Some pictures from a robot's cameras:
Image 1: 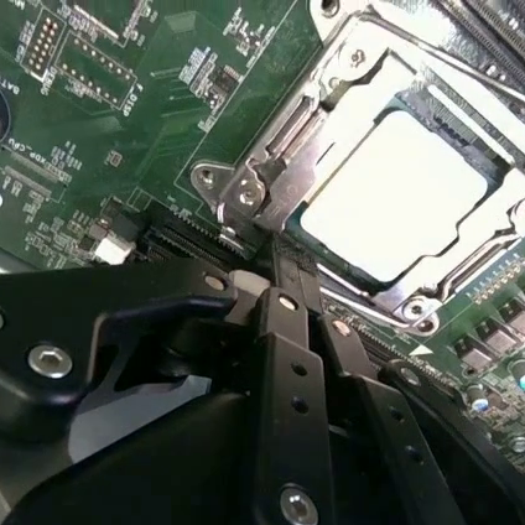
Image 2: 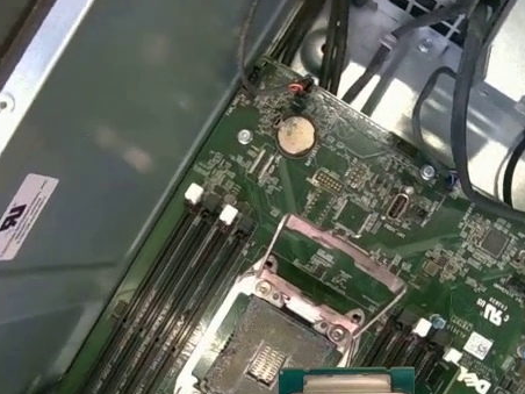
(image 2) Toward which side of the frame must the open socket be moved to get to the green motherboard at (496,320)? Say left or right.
right
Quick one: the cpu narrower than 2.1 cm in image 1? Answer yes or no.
no
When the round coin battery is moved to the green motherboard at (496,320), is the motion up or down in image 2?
down
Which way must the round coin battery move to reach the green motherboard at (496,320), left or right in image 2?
right
